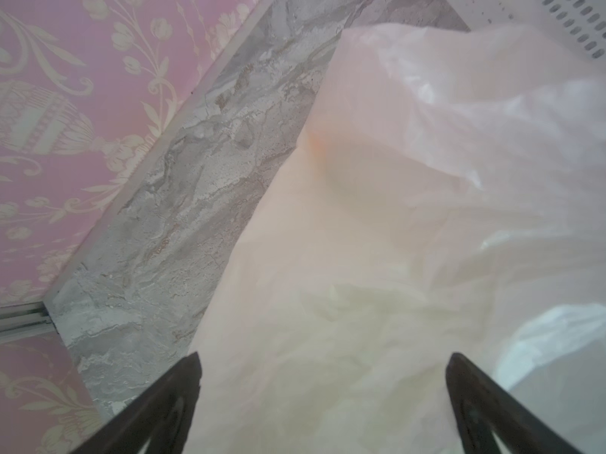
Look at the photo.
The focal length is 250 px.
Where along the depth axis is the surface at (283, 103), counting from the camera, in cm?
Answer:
32.4 cm.
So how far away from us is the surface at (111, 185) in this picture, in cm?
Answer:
42.0 cm.
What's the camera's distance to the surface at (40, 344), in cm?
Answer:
47.1 cm.
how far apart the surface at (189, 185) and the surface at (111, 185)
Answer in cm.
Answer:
15.0 cm.
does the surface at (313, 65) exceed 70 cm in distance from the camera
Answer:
No.
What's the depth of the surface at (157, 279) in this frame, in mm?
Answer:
372 mm.
